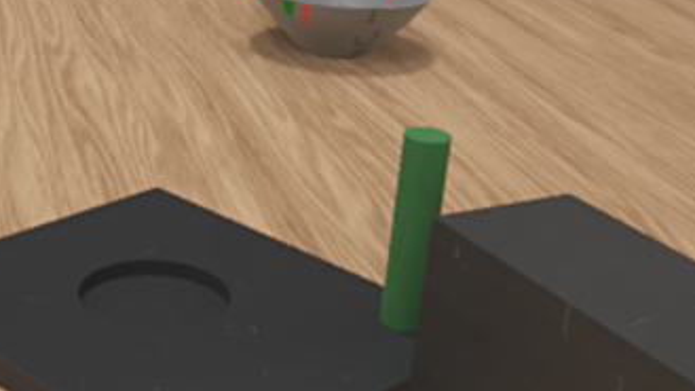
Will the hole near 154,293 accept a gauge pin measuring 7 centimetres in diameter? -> no
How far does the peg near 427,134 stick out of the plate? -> around 5 centimetres
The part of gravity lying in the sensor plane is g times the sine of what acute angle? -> around 68°
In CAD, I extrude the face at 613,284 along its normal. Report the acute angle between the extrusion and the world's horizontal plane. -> around 90°
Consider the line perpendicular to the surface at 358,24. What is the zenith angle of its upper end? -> around 52°
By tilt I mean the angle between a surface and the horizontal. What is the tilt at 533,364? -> around 90°
